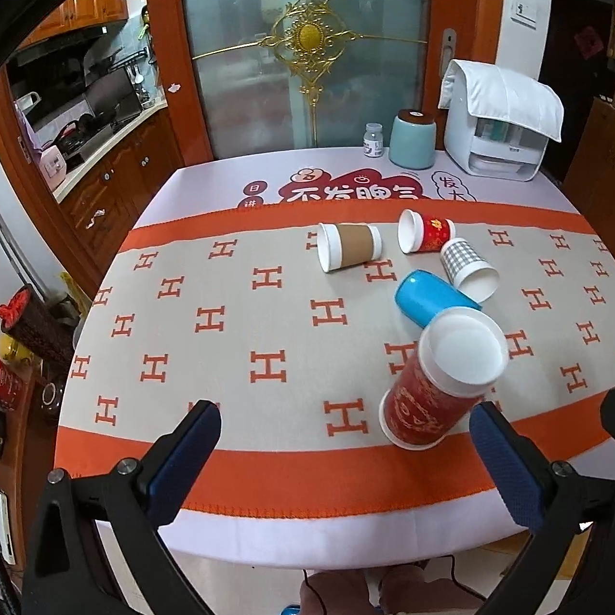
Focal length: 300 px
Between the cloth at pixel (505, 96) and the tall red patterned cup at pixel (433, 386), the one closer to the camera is the tall red patterned cup.
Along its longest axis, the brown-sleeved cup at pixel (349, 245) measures 109 mm.
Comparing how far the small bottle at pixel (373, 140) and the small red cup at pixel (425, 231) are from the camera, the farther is the small bottle.
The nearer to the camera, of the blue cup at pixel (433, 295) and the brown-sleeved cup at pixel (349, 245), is the blue cup.
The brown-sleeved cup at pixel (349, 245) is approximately 70 mm in width.
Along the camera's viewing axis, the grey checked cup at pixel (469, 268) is 400 mm out.
